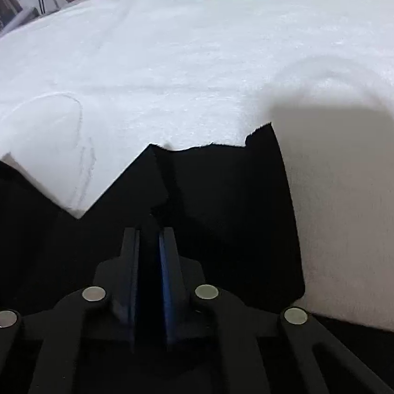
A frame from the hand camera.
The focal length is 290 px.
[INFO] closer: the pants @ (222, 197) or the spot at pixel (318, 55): pants @ (222, 197)
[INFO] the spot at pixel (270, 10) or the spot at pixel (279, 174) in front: spot at pixel (279, 174)
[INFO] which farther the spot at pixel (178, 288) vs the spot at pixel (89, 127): spot at pixel (89, 127)
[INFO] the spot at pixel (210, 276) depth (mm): 124
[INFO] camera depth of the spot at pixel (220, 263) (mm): 125
